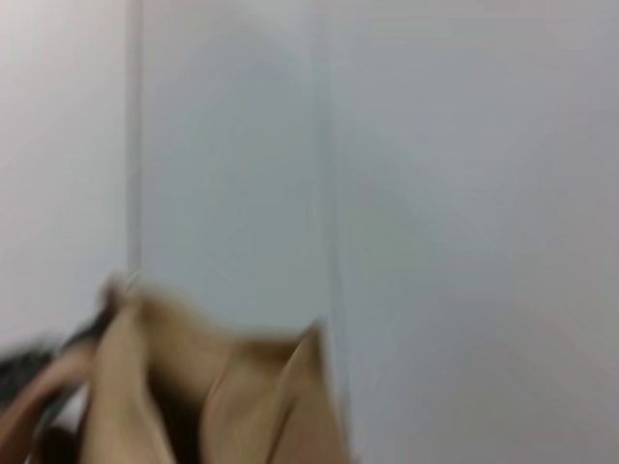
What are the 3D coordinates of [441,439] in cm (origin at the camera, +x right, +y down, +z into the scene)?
(12.0, 19.8, 56.5)

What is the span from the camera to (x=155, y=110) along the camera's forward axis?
2.682 feet

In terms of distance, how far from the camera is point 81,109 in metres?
0.761

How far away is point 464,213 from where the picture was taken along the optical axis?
1.922 feet

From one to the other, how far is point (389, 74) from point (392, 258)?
20.8 centimetres

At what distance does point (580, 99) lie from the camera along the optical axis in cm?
55.2

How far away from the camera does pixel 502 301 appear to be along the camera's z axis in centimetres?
55.5

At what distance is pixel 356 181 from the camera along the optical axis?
0.664 m

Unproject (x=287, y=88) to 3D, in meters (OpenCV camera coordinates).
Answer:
(-0.036, -0.184, 0.743)

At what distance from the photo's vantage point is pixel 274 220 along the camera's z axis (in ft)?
2.376

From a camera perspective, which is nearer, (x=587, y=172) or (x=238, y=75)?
(x=587, y=172)

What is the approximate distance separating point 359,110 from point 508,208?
21.1 centimetres

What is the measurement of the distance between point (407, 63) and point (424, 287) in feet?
0.812

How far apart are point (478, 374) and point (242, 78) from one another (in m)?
0.472

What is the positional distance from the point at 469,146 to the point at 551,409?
0.258 metres

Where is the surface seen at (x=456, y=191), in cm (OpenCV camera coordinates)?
(14.0, -4.2, 58.9)

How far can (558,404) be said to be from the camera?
523mm

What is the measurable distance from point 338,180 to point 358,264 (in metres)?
0.104

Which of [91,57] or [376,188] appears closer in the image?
[376,188]

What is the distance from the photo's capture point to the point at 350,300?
2.117 ft

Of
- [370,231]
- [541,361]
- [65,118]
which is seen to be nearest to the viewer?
[541,361]

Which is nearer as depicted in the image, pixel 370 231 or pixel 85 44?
pixel 370 231

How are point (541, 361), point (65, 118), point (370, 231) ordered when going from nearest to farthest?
point (541, 361) → point (370, 231) → point (65, 118)
